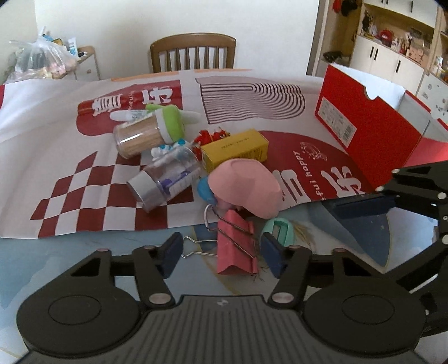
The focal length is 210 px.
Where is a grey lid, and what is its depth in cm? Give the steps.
Location: (148, 189)
Endpoints: (135, 176), (157, 206)
Span in the image = sqrt((157 - 135)^2 + (206 - 176)^2) = 37 px
Actual span: about 3.4 cm
Distance = focal length * actual span / span in the image = 210 * 3.4 / 37 = 19.3 cm
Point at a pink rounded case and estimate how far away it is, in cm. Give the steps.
Location: (244, 189)
Endpoints: (207, 177), (282, 194)
Span in the image = sqrt((282 - 207)^2 + (194 - 177)^2) = 77 px
Actual span: about 7.3 cm
Distance = focal length * actual span / span in the image = 210 * 7.3 / 77 = 19.9 cm
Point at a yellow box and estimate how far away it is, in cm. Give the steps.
Location: (233, 148)
Endpoints: (202, 157), (268, 143)
Span in the image = sqrt((268 - 202)^2 + (157 - 143)^2) = 67 px
Actual span: about 7.6 cm
Distance = focal length * actual span / span in the image = 210 * 7.6 / 67 = 23.8 cm
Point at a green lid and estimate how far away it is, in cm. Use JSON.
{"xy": [173, 123], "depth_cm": 22.3}
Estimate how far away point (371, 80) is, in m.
0.315
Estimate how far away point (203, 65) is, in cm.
104.5
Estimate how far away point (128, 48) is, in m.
0.863
